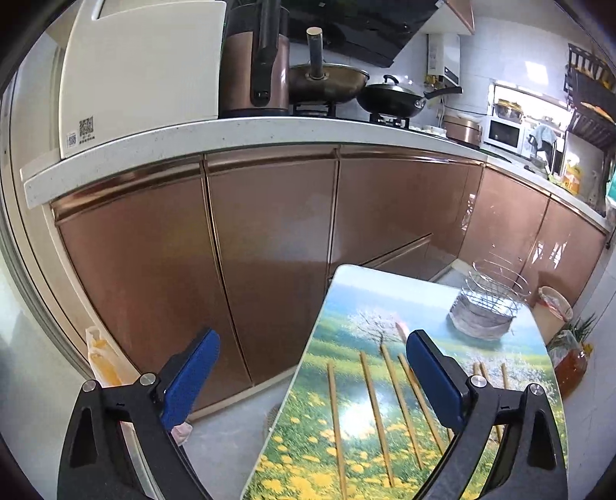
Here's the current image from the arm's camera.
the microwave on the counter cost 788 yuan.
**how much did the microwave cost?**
the microwave cost 788 yuan.

**Find the real distance, not the image one, between the copper-fronted kitchen cabinets at pixel [270, 250] and the surface at [372, 433]. Give it in meters.**
About 0.367 metres.

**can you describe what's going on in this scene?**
it's a kitchen with shiny brownish cabinets under a pale countertop, with pans on the stove and a microwave further back. in front there's a table with a colourful printed top, holding some thin wooden sticks and a wire basket. two dark gripper arms with blue pads reach in from the bottom.

**Which of the copper-fronted kitchen cabinets at pixel [270, 250] and the surface at [279, 406] is at the greater distance from the camera?**
The surface at [279, 406].

**In three-dimensional space, how far apart are the surface at [200, 360] and the point at pixel [402, 329] in meters?**
About 0.421 metres.

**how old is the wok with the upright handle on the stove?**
can't tell from the photo

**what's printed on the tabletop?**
a meadow scene with yellow flowers

**How far away does the point at pixel [402, 329] sit from the point where this was shot in meters?**
About 0.430 metres.

